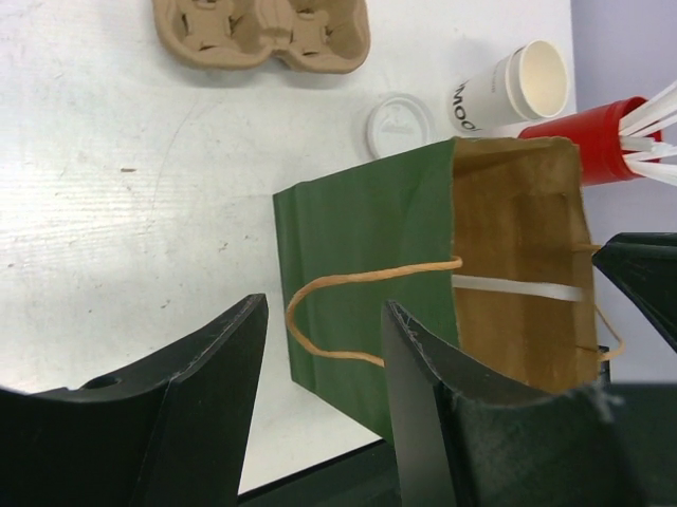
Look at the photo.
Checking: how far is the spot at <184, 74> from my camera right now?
Approximately 404 millimeters.
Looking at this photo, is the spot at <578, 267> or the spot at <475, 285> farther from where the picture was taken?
The spot at <475, 285>.
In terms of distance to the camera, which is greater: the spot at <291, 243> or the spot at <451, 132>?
The spot at <451, 132>.
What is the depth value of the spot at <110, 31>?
Approximately 373 millimeters.
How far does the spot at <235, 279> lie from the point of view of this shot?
Approximately 434 millimeters.
